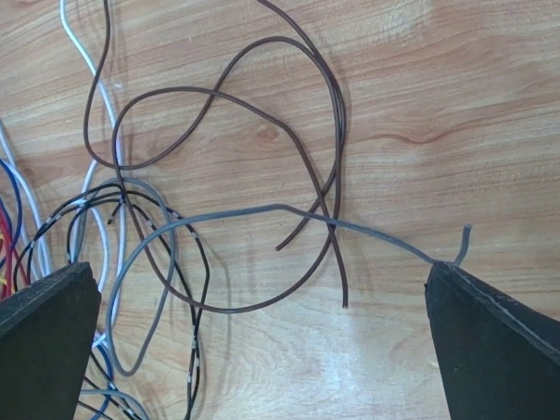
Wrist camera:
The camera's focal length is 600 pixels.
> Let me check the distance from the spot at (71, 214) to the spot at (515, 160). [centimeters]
Approximately 19.2 cm
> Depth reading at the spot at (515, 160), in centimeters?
Approximately 19.4 cm
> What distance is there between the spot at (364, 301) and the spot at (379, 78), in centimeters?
Approximately 8.0 cm
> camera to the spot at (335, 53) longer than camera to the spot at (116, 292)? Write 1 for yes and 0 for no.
0
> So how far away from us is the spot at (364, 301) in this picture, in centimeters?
Approximately 21.3 cm
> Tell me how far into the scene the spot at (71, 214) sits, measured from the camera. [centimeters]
Approximately 27.6 cm
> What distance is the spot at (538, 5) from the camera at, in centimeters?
Approximately 19.4 cm
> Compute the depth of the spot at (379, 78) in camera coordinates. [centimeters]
Approximately 21.6 cm
